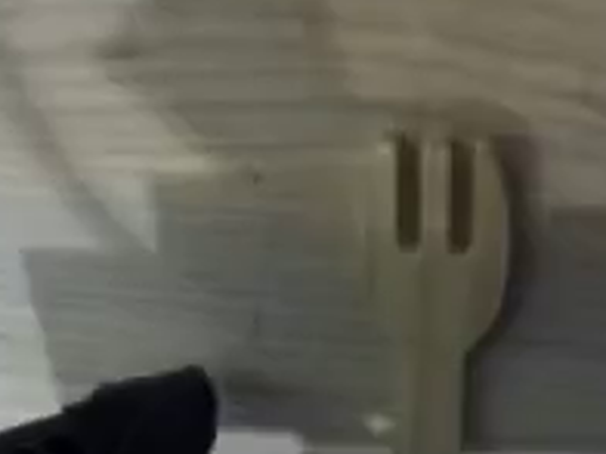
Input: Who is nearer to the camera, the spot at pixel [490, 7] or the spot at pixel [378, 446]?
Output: The spot at pixel [490, 7]
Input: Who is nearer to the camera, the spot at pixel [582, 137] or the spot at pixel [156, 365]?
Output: The spot at pixel [582, 137]
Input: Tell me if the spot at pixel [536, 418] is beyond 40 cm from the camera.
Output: No
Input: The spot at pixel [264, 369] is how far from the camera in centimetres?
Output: About 21.2 cm
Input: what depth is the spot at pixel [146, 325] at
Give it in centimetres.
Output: About 21.3 cm
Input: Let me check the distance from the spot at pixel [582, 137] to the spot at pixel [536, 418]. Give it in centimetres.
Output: About 5.8 cm
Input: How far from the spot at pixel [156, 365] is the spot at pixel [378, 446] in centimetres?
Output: About 4.5 cm
